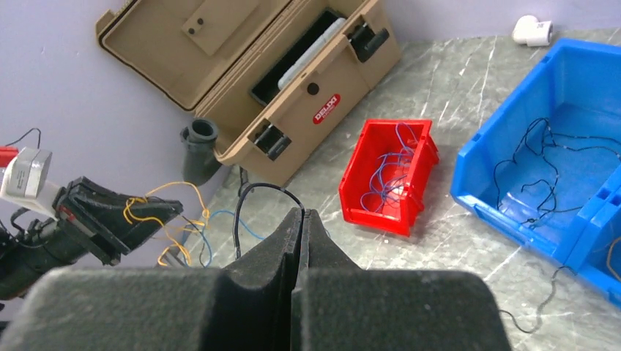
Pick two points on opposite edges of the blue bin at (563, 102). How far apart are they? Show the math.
Physical span ≈ 26.5 cm
Edges: (525, 246), (573, 39)
Apparent span = √((573 − 525)² + (246 − 39)²) = 212 px
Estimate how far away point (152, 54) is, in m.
0.684
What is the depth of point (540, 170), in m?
0.443
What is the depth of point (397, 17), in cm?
70.2
